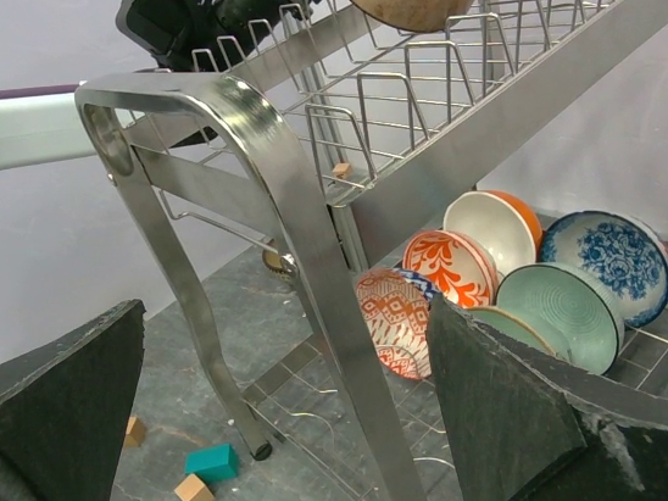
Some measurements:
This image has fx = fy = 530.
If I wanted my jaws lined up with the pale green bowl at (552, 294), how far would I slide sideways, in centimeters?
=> right: 23.0
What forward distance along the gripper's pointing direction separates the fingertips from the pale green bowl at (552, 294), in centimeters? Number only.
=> 17.8
